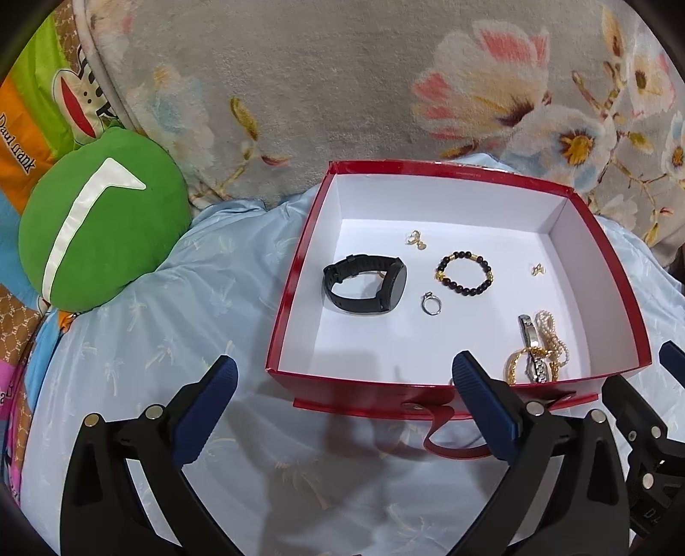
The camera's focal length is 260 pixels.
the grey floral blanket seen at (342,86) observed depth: 0.248 m
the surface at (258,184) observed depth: 0.383 m
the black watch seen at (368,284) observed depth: 0.277 m
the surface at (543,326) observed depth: 0.217 m
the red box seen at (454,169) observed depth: 0.263 m
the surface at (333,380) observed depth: 0.135 m
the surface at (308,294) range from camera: 0.220 m
